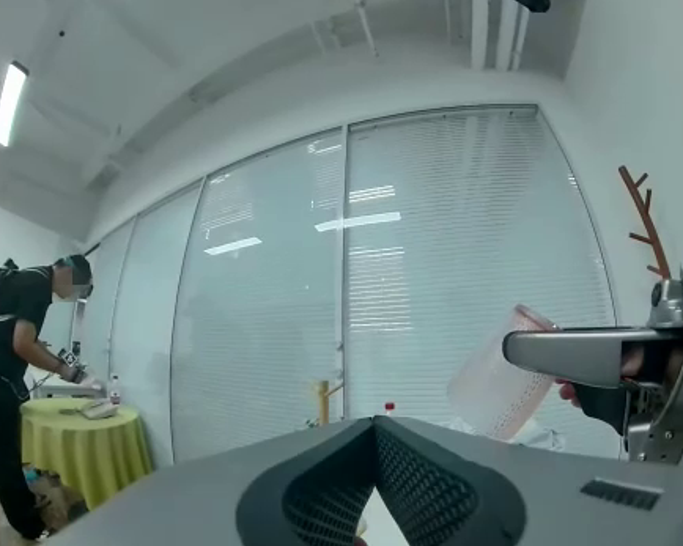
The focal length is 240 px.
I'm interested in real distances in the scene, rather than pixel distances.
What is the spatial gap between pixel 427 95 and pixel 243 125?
125.7 centimetres

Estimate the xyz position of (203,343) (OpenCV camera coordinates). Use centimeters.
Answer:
(-71.8, 34.7, 113.2)

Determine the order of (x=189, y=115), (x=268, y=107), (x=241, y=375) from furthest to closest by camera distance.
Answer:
(x=189, y=115) → (x=268, y=107) → (x=241, y=375)

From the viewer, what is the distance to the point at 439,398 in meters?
0.697

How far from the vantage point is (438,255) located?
854 mm

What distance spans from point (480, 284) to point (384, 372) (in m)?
0.480

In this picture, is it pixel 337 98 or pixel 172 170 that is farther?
pixel 172 170

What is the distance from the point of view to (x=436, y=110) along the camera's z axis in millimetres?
1059

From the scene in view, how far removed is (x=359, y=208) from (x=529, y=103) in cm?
110.8

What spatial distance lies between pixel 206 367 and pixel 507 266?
1.429 metres

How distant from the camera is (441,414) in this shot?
0.675 metres

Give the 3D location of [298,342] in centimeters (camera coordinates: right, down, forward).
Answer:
(-18.1, 28.0, 94.5)

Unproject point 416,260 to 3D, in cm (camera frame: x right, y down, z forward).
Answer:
(28.5, -5.2, 88.0)

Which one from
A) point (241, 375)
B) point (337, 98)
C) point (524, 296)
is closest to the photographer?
point (524, 296)

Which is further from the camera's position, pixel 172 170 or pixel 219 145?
pixel 172 170

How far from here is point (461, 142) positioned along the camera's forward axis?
0.971 metres

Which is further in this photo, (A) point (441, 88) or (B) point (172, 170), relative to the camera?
(B) point (172, 170)

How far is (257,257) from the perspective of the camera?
3.783 ft

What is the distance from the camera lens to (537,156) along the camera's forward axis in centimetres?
82.1

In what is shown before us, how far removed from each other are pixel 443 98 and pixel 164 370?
219.0cm

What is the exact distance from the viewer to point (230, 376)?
1019 millimetres

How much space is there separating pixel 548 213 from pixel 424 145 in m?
0.640

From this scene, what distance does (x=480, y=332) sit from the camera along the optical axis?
714 mm
